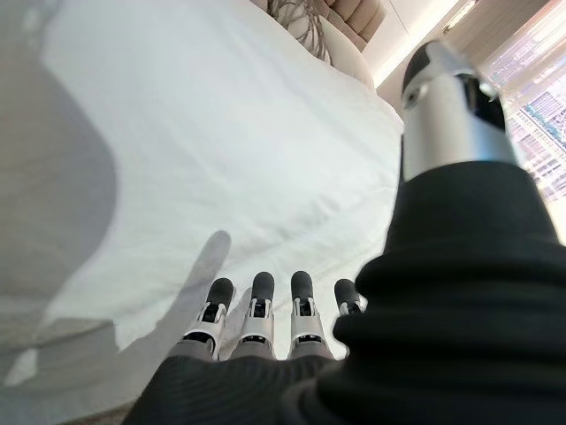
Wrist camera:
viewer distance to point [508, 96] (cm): 97.7
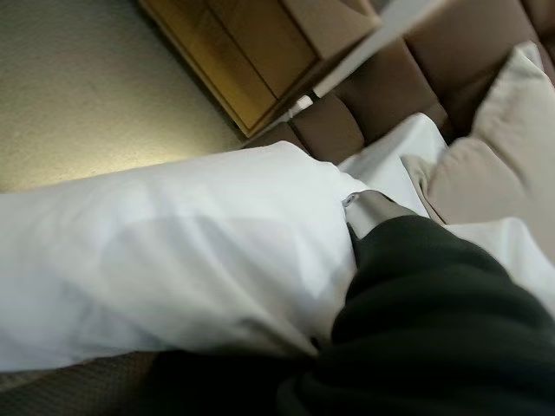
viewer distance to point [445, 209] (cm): 46.2
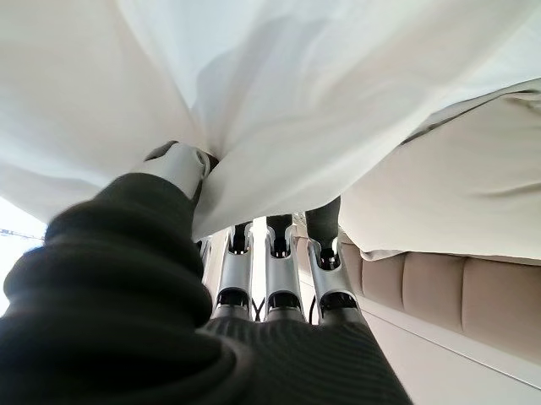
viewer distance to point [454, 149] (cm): 43.2
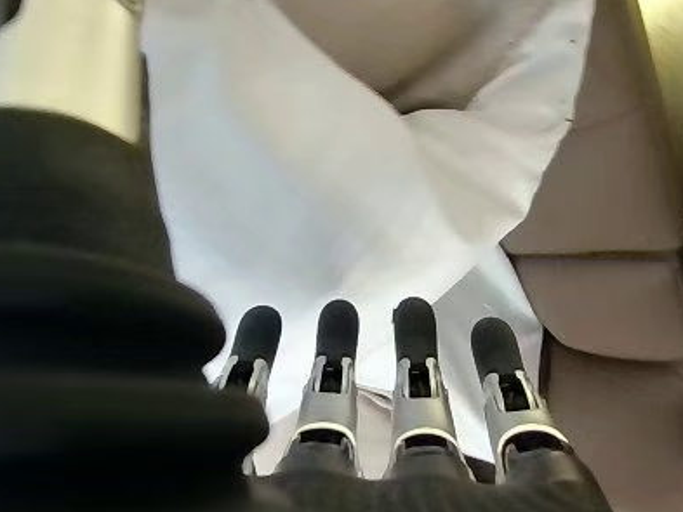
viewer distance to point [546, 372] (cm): 67.8
